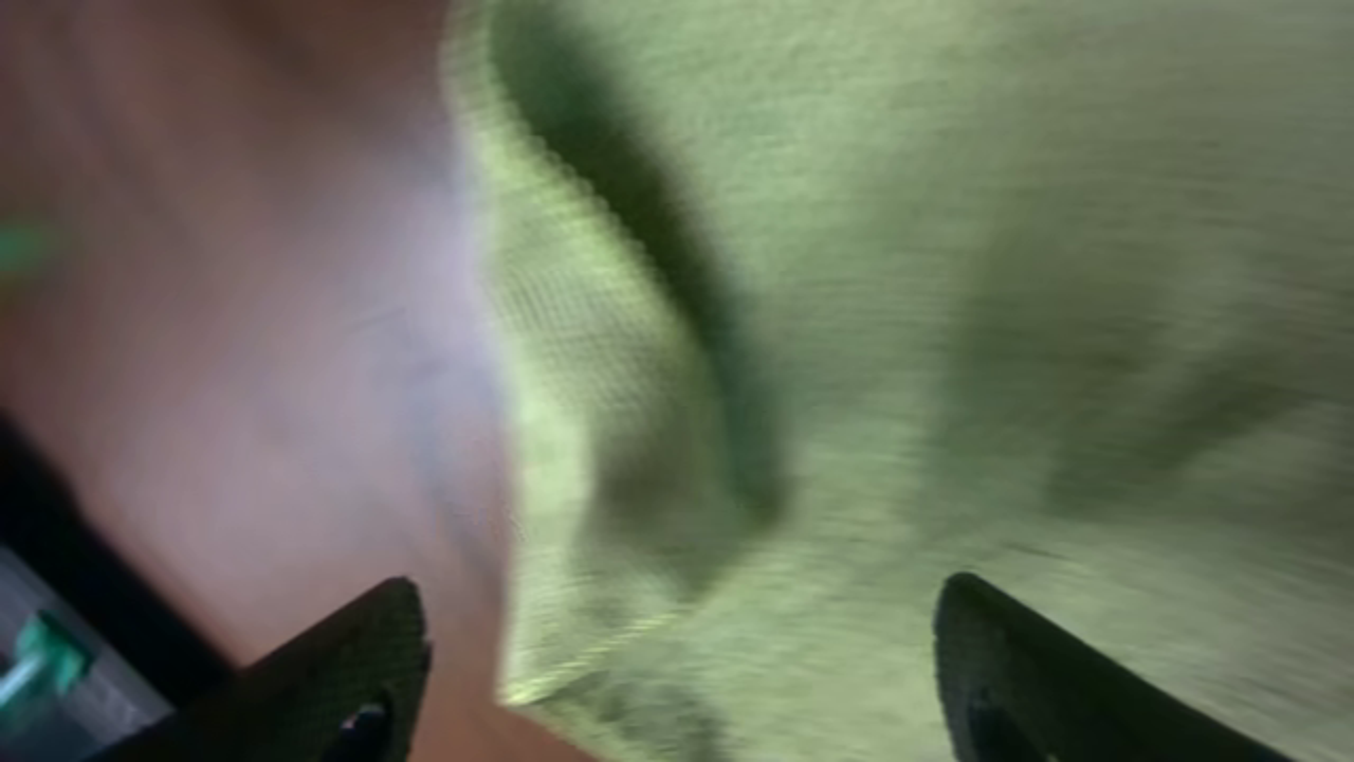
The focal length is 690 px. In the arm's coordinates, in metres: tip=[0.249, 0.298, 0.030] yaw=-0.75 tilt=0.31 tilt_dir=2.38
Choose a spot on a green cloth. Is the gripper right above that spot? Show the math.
Green cloth: pixel (923, 242)
Spot straight below the gripper: (737, 475)
Gap right in the picture ≈ 0.026 m
Gap up in the picture ≈ 0.046 m
Picture right, in the arm's axes = (cos(yaw), sin(yaw)) = (cos(-0.75), sin(-0.75)) = (0.732, -0.682)
Picture up, in the arm's axes = (-sin(yaw), cos(yaw)) = (0.682, 0.732)
Move = gap right × picture right + gap up × picture up = 0.026 × (0.732, -0.682) + 0.046 × (0.682, 0.732) = (0.050, 0.016) m
Goal = tip + move = (0.249, 0.298) + (0.050, 0.016) = (0.299, 0.314) m
Distance to move = √(0.050² + 0.016²) = 0.052 m
Lined up (within 0.02 m)? 0.052 ≥ 0.02, so no
